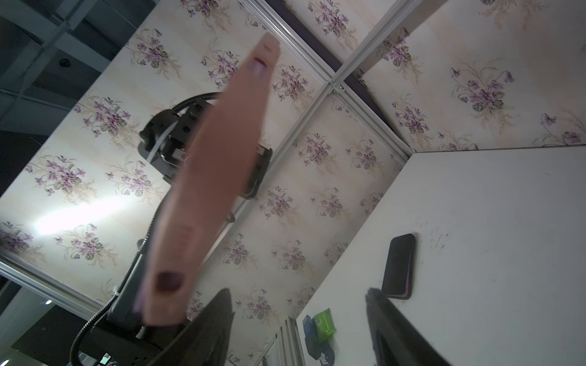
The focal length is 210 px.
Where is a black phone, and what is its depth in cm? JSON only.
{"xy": [397, 280], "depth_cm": 47.5}
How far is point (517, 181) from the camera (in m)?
0.406
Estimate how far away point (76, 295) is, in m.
0.637
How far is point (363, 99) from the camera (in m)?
0.745
